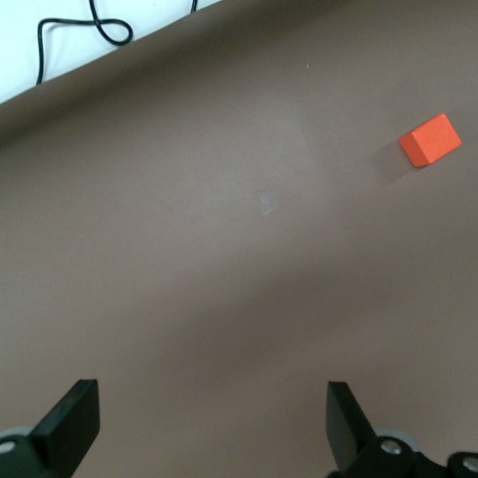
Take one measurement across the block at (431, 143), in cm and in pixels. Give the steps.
Physical span ≈ 5.2 cm
Opposite edges: (420, 125), (440, 158)
Span in pixels = √((440 − 420)² + (158 − 125)²) = 39 px
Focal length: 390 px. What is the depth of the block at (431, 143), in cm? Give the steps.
Distance = focal length × physical span ÷ span in pixels = 390 × 5.2 ÷ 39 = 52.0 cm
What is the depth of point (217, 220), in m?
0.56
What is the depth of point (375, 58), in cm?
54.5
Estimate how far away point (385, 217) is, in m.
0.56
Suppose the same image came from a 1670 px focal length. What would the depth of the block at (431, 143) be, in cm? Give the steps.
Distance = focal length × physical span ÷ span in pixels = 1670 × 5.2 ÷ 39 = 222.7 cm
